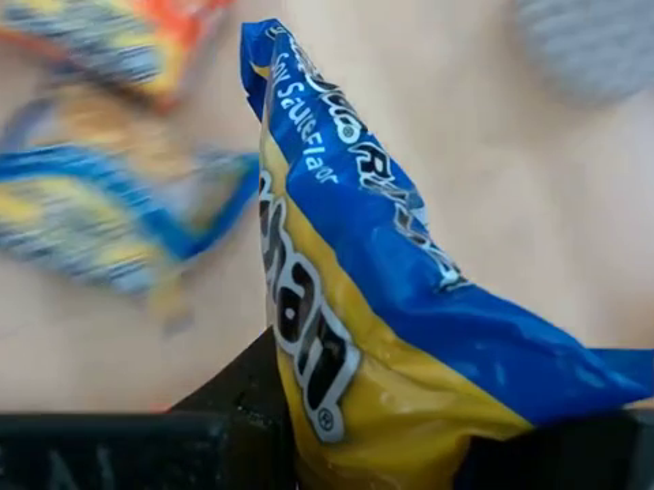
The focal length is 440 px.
foreground pick, the spot at pixel (98, 237) vs the spot at pixel (533, 230): the spot at pixel (98, 237)
the spot at pixel (305, 196) depth (from camera): 7.5 centimetres
3D dist the spot at pixel (533, 230) to the spot at pixel (98, 237): 27.5 centimetres
the spot at pixel (79, 357) depth from viewpoint: 23.7 centimetres
camera-nearest of the spot at pixel (7, 80) and the spot at pixel (525, 61): the spot at pixel (7, 80)
estimated depth of the spot at pixel (285, 72): 9.3 centimetres
